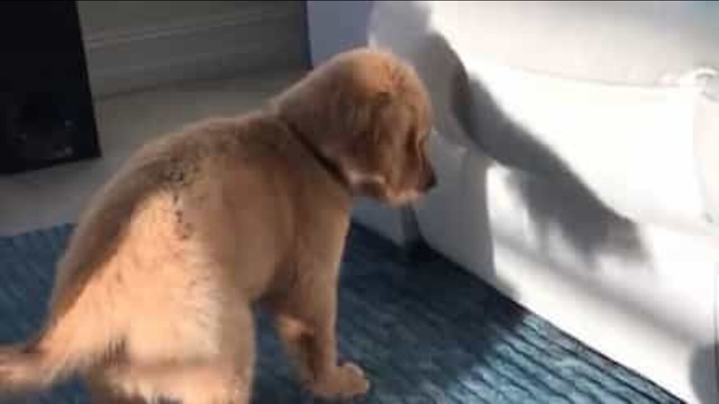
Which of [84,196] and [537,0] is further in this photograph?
[84,196]

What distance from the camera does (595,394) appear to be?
170cm

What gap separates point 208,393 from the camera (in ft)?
4.66

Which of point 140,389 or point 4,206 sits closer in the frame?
point 140,389

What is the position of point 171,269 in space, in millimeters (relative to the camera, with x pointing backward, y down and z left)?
(-1364, 72, 203)

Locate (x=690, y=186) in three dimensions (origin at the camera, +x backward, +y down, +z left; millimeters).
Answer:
(-1467, -18, -384)

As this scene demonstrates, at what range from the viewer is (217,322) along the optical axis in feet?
4.58

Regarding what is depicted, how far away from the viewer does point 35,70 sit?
8.82 ft

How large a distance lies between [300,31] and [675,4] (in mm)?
1671

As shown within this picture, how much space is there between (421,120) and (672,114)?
30cm

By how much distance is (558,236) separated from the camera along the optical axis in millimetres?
1729

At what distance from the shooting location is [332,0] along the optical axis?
2404 millimetres

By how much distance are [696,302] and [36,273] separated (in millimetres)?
1162

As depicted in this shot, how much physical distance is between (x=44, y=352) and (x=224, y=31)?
82.9 inches

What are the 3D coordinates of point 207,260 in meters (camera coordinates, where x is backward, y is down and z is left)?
(-1.39, 0.06, 0.17)

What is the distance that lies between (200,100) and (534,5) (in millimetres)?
1345

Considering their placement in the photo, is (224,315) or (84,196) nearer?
(224,315)

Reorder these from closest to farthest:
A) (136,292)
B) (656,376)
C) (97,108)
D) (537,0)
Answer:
(136,292)
(656,376)
(537,0)
(97,108)

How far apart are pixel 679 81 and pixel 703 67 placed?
0.19 feet

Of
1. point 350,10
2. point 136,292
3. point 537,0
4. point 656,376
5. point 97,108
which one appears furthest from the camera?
point 97,108

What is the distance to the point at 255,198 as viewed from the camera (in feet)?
4.85

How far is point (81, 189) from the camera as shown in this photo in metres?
2.61

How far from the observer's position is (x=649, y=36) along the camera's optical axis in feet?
5.60
